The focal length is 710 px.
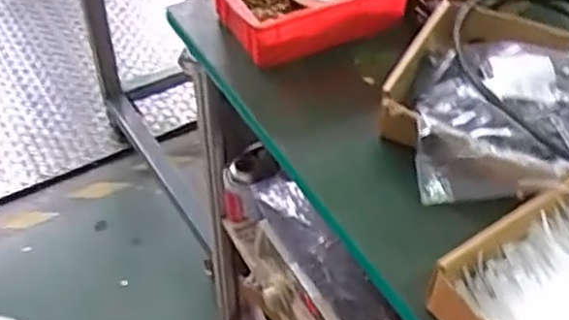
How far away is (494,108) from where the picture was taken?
65.7 cm

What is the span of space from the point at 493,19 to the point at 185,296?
1017 millimetres

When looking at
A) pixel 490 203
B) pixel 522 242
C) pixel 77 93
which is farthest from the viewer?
pixel 77 93

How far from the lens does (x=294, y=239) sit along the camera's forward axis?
2.866 ft

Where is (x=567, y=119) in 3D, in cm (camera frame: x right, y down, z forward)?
(26.1, -3.7, 63.9)

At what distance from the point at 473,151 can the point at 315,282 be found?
30.7 centimetres

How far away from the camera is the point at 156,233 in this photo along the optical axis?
5.224 ft

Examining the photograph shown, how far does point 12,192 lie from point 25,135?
0.164 metres

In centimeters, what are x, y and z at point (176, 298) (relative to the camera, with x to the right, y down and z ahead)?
(-23.3, 30.3, 156.1)

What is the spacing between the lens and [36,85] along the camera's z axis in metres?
1.990

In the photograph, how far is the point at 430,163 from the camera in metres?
0.623

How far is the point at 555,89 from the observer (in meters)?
0.675

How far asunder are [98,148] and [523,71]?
1284 mm

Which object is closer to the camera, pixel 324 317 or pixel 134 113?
pixel 324 317

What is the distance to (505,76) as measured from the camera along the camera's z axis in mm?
691

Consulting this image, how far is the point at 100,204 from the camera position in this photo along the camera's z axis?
5.492ft

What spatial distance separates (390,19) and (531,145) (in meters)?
0.240

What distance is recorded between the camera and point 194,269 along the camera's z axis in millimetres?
1550

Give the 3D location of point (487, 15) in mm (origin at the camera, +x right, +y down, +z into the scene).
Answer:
(217, -154, 748)

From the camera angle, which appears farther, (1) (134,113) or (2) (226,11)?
(1) (134,113)

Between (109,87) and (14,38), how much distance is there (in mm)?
558

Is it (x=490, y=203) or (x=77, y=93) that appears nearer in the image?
(x=490, y=203)

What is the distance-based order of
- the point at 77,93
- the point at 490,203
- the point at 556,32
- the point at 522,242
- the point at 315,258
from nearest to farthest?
the point at 522,242 < the point at 490,203 < the point at 556,32 < the point at 315,258 < the point at 77,93
